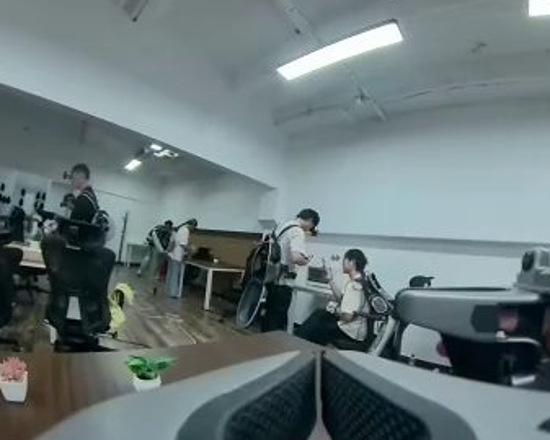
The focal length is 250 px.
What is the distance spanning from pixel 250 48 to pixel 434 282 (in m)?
3.49

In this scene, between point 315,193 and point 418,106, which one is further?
point 315,193

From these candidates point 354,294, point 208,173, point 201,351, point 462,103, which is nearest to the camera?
point 201,351

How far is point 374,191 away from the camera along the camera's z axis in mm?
2885

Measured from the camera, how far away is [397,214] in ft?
8.71

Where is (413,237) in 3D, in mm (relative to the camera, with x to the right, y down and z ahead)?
(1552, 190, 2488)

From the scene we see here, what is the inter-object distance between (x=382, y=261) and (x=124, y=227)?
5450 mm

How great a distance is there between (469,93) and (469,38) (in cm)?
67.7

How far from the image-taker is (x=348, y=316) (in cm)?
188.6

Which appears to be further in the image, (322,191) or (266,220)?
(266,220)

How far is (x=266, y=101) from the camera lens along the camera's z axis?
357.0 centimetres

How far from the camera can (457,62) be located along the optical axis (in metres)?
1.92

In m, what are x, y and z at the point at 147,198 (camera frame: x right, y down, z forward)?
(-3.063, -0.534, 5.720)

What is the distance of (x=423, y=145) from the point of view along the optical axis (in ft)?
8.37

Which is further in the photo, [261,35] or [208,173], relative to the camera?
[208,173]

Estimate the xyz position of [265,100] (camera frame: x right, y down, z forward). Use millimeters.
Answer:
(-179, -1805, 3535)

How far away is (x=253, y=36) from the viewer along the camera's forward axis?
8.183ft

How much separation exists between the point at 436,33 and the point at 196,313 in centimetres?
464.7

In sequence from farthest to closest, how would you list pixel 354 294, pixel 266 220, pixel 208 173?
pixel 208 173 > pixel 266 220 > pixel 354 294

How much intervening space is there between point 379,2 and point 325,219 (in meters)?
2.56

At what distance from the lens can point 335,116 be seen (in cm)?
321.8

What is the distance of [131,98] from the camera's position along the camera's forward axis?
241.5cm

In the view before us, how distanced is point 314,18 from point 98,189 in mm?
5297
